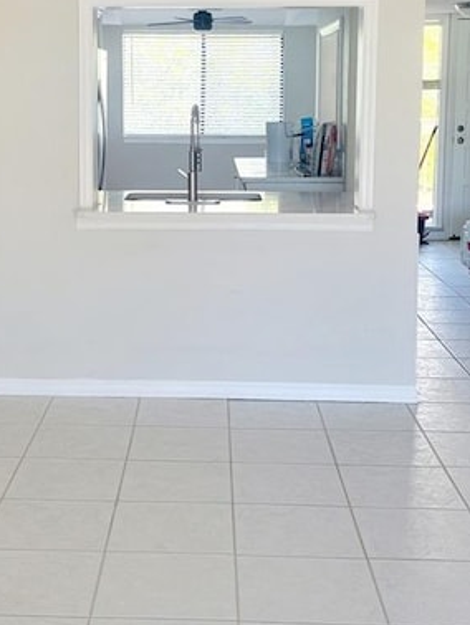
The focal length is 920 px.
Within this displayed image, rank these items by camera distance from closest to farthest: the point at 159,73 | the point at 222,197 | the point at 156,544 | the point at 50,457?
the point at 156,544 < the point at 50,457 < the point at 222,197 < the point at 159,73

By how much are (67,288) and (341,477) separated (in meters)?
1.50

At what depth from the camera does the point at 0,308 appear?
4147 mm

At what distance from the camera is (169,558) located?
2.85 metres

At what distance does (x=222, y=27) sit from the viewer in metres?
7.79

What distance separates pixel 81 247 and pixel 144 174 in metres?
4.16

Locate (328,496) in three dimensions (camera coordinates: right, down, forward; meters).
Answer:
(0.32, 0.63, 3.30)

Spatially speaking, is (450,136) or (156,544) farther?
(450,136)

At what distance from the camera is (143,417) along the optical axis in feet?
13.1

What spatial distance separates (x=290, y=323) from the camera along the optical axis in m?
4.19

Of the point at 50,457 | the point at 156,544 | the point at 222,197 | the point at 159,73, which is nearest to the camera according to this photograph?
the point at 156,544

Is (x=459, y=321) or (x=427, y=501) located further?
(x=459, y=321)

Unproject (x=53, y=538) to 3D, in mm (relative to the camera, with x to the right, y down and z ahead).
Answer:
(-573, 705, 2943)

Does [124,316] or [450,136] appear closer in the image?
[124,316]

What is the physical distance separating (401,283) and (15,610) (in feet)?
7.52

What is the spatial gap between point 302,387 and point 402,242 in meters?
0.80

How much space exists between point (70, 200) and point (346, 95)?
6.61 ft

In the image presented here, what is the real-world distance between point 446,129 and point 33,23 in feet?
17.7

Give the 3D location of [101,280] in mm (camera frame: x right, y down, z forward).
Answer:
(-604, -149, 4139)

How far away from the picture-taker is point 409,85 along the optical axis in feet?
13.0

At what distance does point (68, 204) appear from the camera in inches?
159

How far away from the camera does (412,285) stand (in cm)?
415

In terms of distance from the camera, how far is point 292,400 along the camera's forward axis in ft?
13.9
